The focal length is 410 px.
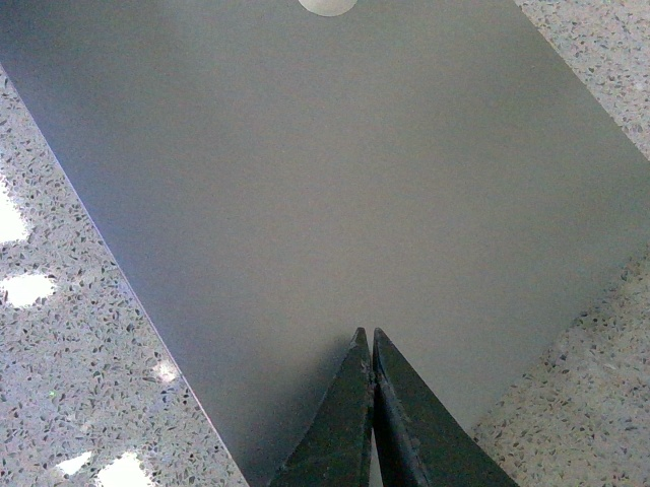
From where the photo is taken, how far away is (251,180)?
0.115 meters

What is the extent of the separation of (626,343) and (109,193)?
0.714ft

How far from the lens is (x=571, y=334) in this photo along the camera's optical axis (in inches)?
7.11

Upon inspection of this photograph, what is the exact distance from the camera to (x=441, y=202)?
132 mm

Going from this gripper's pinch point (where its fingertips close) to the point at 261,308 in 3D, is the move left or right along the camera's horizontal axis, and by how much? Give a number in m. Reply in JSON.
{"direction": "left", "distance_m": 0.025}

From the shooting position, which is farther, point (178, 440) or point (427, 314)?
point (178, 440)

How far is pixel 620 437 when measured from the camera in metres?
0.174

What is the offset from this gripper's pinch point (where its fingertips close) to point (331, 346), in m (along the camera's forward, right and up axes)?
(0.006, -0.006, -0.003)

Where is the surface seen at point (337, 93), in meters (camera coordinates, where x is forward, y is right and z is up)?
(0.133, 0.004, 0.051)

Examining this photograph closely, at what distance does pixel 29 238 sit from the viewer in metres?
0.180

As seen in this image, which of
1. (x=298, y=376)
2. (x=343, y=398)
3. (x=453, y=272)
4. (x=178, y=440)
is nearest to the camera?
(x=343, y=398)

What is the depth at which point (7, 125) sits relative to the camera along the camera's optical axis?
7.45 inches

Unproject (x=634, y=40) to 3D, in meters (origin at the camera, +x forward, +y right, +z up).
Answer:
(0.213, 0.164, 0.111)

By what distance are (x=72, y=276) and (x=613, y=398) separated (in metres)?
0.245

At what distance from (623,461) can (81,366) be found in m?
0.235

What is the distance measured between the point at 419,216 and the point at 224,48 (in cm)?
8.1

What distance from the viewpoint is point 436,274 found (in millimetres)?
125

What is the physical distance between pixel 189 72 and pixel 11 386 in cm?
15.1

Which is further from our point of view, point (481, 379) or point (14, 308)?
point (14, 308)

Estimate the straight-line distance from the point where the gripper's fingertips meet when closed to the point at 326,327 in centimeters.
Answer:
1.0

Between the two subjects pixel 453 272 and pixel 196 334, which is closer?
pixel 196 334

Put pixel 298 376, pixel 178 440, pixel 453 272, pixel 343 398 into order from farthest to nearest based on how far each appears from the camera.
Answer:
pixel 178 440 → pixel 453 272 → pixel 298 376 → pixel 343 398

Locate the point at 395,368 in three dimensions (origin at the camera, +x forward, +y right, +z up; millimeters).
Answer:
(82, 14, -24)

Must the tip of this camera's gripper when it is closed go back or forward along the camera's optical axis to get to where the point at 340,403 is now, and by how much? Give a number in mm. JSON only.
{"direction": "back", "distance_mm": 28}

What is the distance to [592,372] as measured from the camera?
0.179m

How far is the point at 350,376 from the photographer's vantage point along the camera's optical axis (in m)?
0.079
